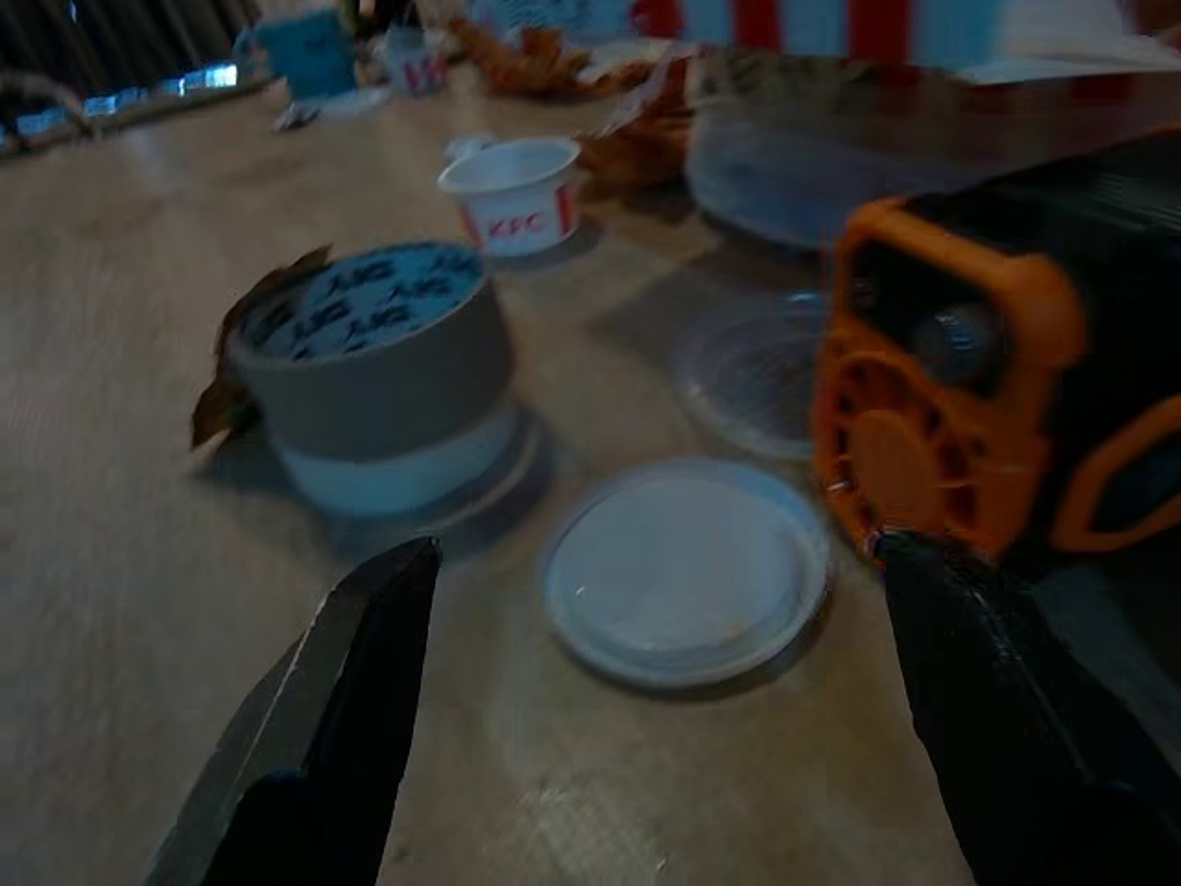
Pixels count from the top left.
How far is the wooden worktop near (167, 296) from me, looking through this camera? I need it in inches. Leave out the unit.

16.0

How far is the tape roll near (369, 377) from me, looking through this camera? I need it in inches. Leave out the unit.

7.8

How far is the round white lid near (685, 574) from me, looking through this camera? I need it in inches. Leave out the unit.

6.9

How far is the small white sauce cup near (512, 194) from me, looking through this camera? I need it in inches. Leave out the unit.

13.8

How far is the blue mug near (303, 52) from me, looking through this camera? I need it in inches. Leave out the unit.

30.0

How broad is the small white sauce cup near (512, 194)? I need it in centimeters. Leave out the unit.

6.2

